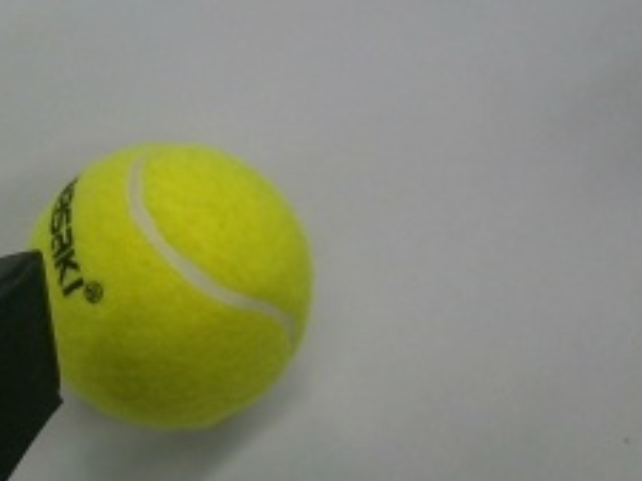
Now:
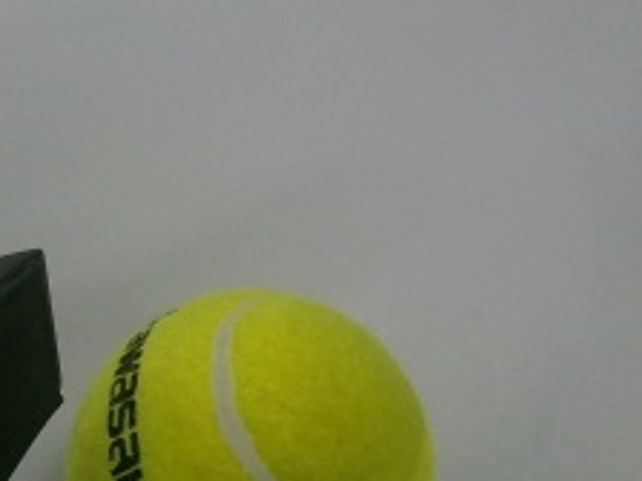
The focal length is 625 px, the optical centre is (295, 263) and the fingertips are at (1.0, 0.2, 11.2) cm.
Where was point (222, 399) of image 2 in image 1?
[134, 205]
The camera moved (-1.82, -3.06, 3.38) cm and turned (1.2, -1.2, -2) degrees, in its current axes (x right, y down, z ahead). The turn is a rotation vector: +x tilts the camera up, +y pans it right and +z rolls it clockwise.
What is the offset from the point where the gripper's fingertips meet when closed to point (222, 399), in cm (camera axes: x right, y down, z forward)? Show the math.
Match in image 1: (134, 205)
Lens distortion: small
Corrected for the turn = (134, 205) rotated by (-1.2, 1.2, 2) degrees = (150, 213)
Parallax in y = 213 − 399 = -186 px
Pixels from centre = 213 − 263 = -50 px
Depth = (focal length × move down − pixels from centre × move ahead) / parallax = (625 × (-3.06) − (-50) × 3.38) / (-186) = (-1912.5 − (-169)) / (-186) = -1743.5 / (-186) = 9.4 cm
Right of the camera = (x − centre x) × depth / focal length = (222 − 295) × 9.4 / 625 = -1.1 cm
Down from the camera = (y − centre y) × depth / focal length = (399 − 263) × 9.4 / 625 = 2.0 cm
From the fingertips = (right, down, depth) − fingertips = (-1.1, 2.0, 9.4) − (1.0, 0.2, 11.2) = (-2.1, 1.8, -1.8) cm
Between the fingers? maybe
